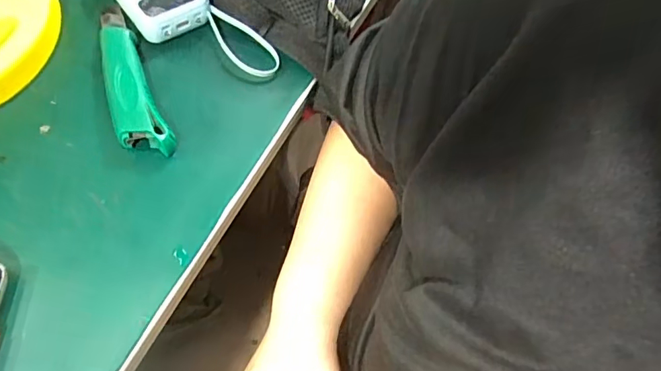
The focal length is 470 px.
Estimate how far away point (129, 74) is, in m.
0.367
